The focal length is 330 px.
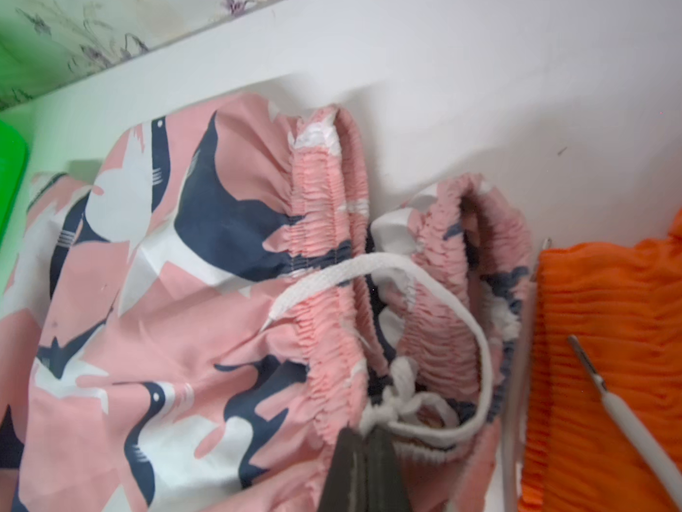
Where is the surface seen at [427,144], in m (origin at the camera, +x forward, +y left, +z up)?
(0.156, -0.042, 0.050)

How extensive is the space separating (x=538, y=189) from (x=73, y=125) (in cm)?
40.2

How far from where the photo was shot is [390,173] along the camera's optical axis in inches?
6.38

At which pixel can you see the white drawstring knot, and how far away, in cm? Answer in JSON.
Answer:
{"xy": [397, 390], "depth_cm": 10.6}

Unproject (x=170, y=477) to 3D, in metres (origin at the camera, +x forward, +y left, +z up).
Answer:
(0.137, 0.070, -0.085)

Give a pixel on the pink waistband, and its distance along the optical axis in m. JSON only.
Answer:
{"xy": [328, 322], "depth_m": 0.120}

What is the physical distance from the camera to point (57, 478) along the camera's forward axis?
181mm

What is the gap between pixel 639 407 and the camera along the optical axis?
0.088 meters

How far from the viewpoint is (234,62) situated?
0.236 metres

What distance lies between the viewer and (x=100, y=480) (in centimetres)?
17.2

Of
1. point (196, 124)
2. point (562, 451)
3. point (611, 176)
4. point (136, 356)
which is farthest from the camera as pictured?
point (196, 124)

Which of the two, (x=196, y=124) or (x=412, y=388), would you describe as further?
(x=196, y=124)

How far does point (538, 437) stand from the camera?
11.0 cm

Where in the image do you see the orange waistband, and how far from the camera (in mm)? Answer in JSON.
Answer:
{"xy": [620, 323], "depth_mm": 95}

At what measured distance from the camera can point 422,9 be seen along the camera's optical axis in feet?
0.568

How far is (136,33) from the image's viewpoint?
0.304 meters

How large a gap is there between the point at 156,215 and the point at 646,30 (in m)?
0.242

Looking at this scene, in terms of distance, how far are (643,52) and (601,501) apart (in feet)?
0.489

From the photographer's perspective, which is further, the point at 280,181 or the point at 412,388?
the point at 280,181
